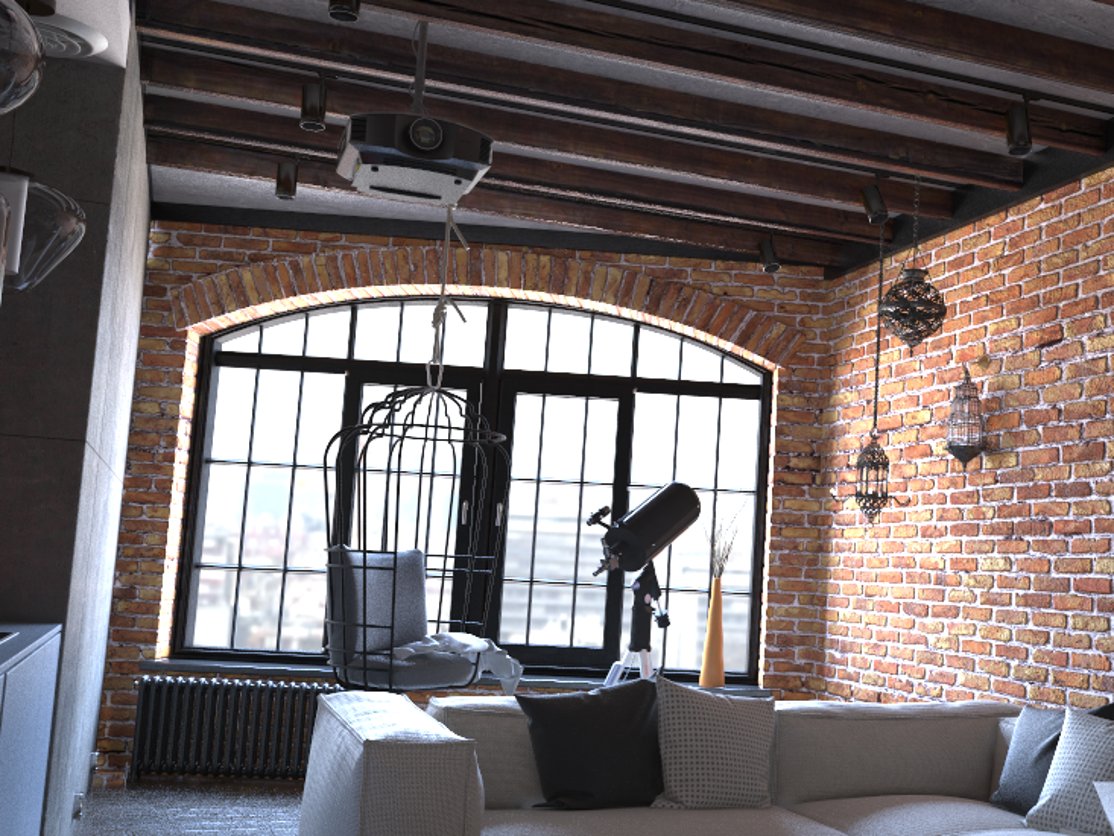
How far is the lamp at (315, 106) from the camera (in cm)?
464.9
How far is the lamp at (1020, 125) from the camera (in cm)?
451.6
